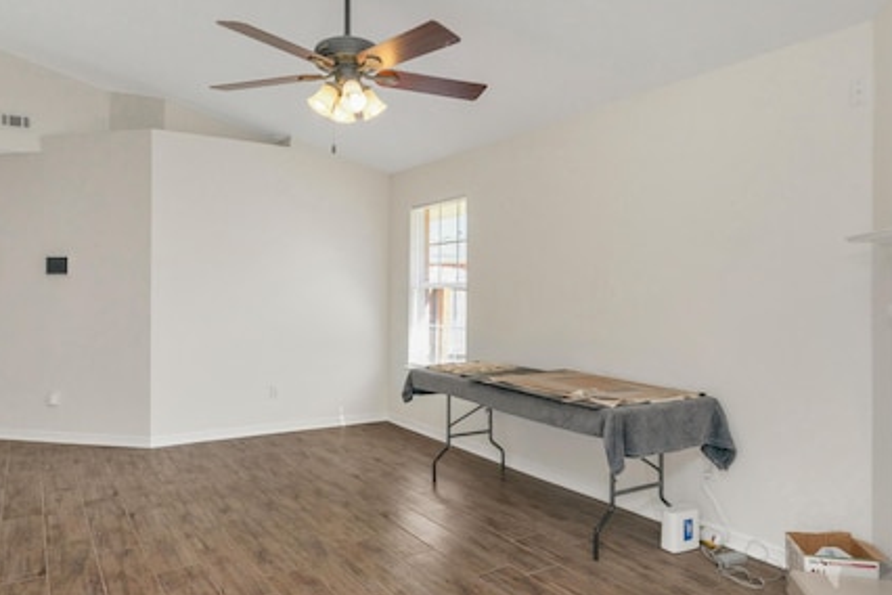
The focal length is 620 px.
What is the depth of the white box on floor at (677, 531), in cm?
317.4
